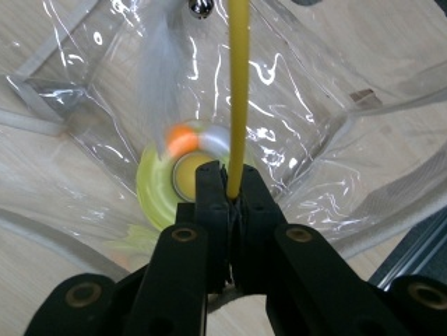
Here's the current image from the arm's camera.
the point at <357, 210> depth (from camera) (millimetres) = 310
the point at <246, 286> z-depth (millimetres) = 83
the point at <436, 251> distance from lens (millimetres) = 1097
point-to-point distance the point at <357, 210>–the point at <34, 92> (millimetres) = 315
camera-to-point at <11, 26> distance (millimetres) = 233
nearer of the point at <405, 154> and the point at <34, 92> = point at <34, 92>
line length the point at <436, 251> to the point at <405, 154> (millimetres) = 995
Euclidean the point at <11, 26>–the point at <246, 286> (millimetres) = 277
